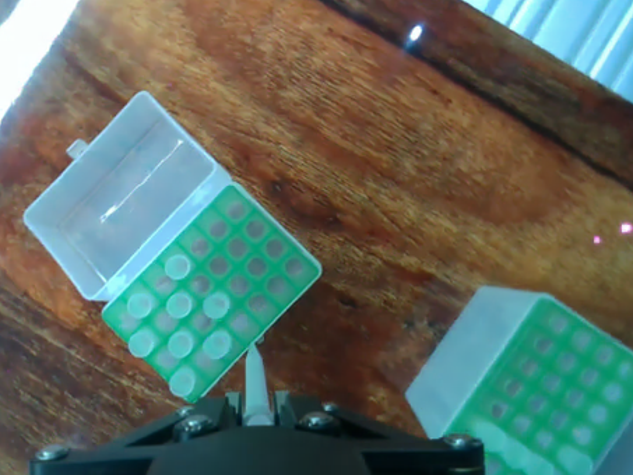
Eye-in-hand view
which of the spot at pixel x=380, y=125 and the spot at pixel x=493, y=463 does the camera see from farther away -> Probably the spot at pixel x=380, y=125.
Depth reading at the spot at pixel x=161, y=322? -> The spot at pixel x=161, y=322 sits about 39.7cm away.
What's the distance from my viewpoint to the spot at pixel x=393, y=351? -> The camera is 54.7cm from the spot at pixel x=393, y=351.
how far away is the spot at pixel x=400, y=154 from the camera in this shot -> Its depth is about 54.4cm.
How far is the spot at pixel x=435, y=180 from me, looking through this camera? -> That's 54.7cm.
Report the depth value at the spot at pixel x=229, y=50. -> It's 53.3cm away.
